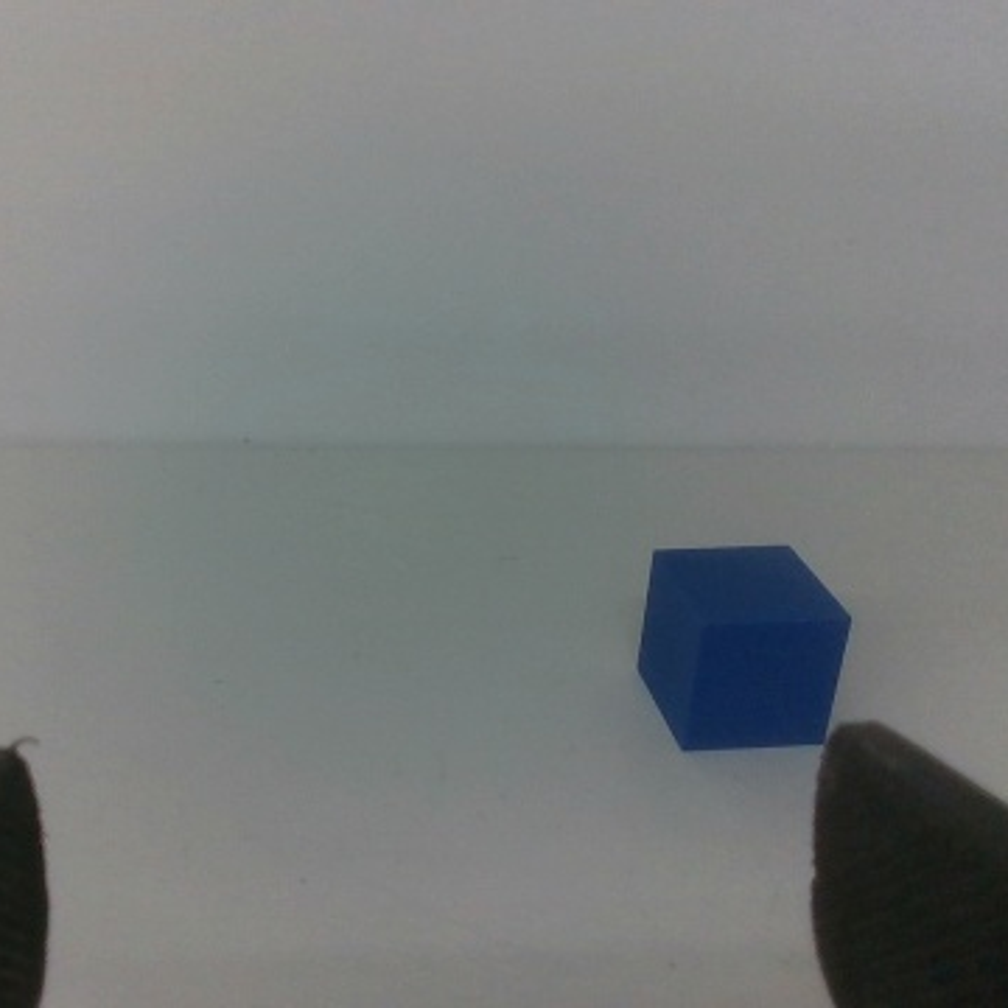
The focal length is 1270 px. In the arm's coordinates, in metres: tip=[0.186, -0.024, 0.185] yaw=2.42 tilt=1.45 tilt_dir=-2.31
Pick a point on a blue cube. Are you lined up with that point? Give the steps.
Blue cube: pixel (743, 645)
Going straight down, the gripper lands: below the image
Error right in the image ≈ 0.124 m
Error up in the image ≈ 0.251 m
Image right, in the arm's axes = (cos(yaw), sin(yaw)) = (cos(2.42), sin(2.42)) = (-0.751, 0.661)
Image up, in the arm's axes = (-sin(yaw), cos(yaw)) = (-0.661, -0.751)
Move = error right · image right + error up · image up = 0.124 · (-0.751, 0.661) + 0.251 · (-0.661, -0.751) = (-0.259, -0.107) m
Goal = tip + move = (0.186, -0.024) + (-0.259, -0.107) = (-0.073, -0.131) m
Distance to move = √((-0.259)² + (-0.107)²) = 0.280 m
Lined up (within 0.02 m)? 0.280 ≥ 0.02, so no
